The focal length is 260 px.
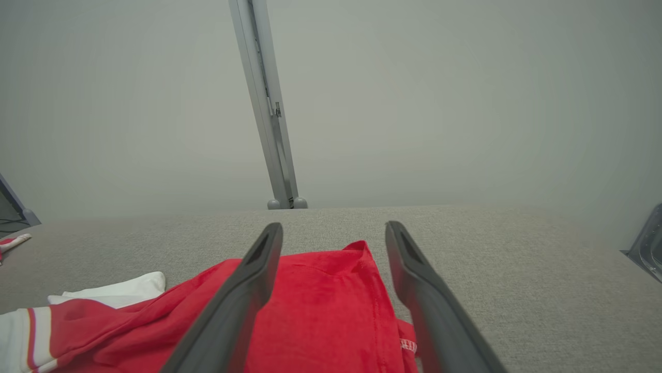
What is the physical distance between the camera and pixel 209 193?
0.759 meters

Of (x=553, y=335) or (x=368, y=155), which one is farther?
(x=368, y=155)

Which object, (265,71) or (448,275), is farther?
(265,71)

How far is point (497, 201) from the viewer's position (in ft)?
2.169

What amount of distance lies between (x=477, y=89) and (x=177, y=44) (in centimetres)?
67.1

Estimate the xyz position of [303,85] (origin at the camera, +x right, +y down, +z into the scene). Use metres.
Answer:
(-0.061, -0.281, 0.585)

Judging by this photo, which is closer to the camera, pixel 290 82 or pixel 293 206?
pixel 290 82

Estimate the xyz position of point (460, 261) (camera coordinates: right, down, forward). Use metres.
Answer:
(0.148, 0.061, 0.288)

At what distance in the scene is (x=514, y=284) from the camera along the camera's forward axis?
0.831 ft

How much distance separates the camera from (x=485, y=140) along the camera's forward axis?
59.0cm

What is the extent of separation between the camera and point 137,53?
578 mm

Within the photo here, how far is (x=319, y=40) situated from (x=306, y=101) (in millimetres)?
127

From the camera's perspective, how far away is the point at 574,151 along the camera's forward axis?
22.52 inches

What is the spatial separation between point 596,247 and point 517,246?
98mm

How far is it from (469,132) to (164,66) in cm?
72.9

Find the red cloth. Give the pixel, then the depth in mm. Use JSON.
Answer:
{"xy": [320, 316], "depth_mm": 197}

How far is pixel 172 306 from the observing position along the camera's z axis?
0.190 metres

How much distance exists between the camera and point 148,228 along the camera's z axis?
1.383 feet
